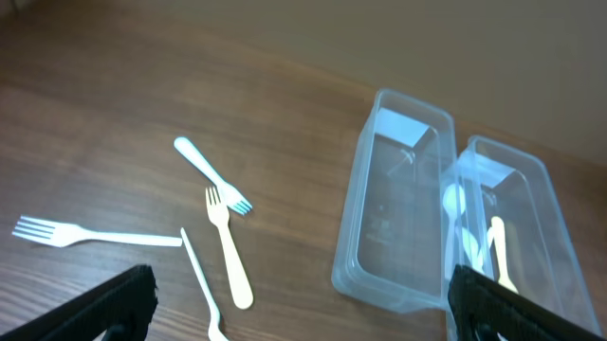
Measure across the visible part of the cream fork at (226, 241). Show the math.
Actual size ≈ 16.4 cm
Edges: (210, 187), (246, 307)
Size in the image = √((246 − 210)² + (307 − 187)²) = 125 px
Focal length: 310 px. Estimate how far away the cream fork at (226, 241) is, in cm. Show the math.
Distance = focal length × actual size / size in the image = 310 × 16.4 / 125 = 40.7 cm
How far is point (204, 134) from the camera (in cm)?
47.7
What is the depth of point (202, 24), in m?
0.61
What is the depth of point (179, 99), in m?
0.50
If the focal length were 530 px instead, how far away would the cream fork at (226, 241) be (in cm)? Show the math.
Distance = focal length × actual size / size in the image = 530 × 16.4 / 125 = 69.5 cm
